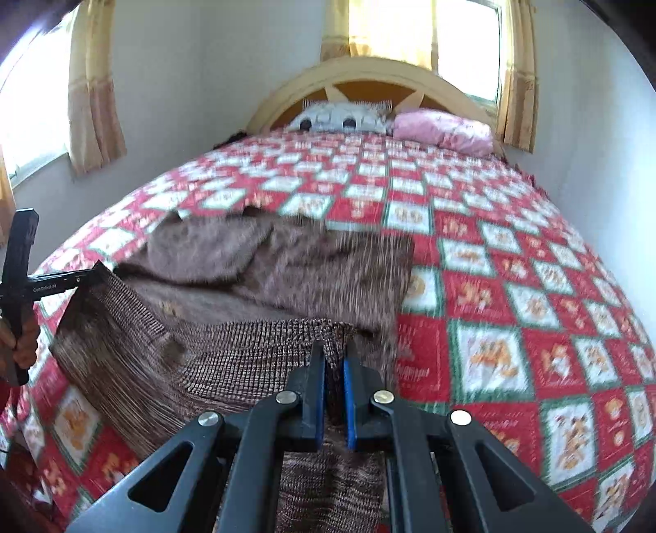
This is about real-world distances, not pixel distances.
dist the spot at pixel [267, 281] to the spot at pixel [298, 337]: 14.4 cm.
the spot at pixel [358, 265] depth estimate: 29.1 cm.
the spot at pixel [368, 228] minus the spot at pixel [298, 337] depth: 23.2 cm.
